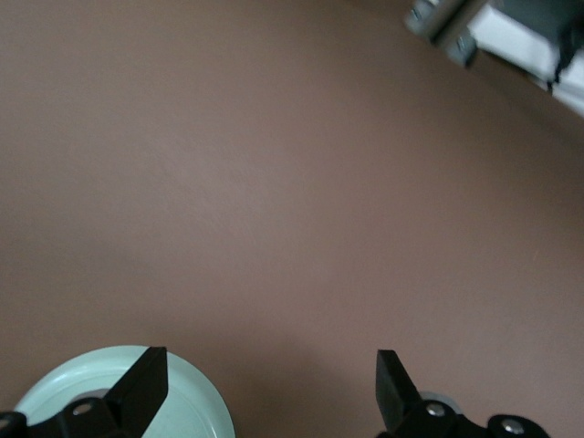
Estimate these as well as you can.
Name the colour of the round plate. Pale mint green
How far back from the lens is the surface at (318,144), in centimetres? Around 33 centimeters
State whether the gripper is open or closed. The gripper is open.
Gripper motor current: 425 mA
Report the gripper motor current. The gripper motor current is 425 mA.
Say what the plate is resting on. The plate is resting on a plain brown surface.
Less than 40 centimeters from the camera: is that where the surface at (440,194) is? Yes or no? Yes
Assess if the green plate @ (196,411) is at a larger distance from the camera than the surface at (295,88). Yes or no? No
